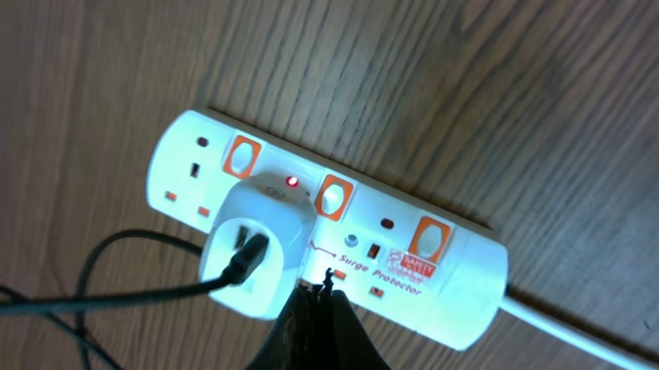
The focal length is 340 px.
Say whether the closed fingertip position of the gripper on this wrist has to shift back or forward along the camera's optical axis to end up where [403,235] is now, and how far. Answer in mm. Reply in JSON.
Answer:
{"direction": "forward", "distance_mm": 79}

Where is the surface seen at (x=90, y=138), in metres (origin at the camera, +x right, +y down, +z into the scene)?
(-0.162, -0.031, 0.227)

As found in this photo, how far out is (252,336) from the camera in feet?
0.80

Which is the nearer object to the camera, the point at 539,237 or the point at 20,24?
the point at 539,237

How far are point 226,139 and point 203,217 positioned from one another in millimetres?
49

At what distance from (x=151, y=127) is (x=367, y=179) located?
14.3cm

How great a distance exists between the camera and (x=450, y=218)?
17.7 centimetres

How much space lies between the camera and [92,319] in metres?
0.27

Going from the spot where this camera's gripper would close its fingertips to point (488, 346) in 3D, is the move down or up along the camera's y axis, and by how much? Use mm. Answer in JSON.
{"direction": "down", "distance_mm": 68}

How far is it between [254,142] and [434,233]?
0.351ft

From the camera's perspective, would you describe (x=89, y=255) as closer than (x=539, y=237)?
No

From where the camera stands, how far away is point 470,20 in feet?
0.54

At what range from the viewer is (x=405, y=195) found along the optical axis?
0.18 m

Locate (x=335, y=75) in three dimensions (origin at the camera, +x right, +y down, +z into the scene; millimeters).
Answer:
(5, -60, 184)

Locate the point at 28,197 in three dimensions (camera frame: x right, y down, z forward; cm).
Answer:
(-22.8, 1.1, 25.3)

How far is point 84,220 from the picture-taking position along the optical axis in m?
0.25

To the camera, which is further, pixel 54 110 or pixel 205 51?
pixel 54 110

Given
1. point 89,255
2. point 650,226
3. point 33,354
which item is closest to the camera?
point 650,226

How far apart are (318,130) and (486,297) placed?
127 millimetres

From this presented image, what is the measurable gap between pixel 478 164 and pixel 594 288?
0.318 feet

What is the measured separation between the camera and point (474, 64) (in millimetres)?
169

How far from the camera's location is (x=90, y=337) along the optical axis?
0.918 feet

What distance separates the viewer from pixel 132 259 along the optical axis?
9.76 inches

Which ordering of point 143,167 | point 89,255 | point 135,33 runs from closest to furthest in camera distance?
point 135,33
point 143,167
point 89,255

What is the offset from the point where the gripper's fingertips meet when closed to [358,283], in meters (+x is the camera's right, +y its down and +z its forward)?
(0.018, 0.021, 0.092)

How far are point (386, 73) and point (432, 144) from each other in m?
0.05

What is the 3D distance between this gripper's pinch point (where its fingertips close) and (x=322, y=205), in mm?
87
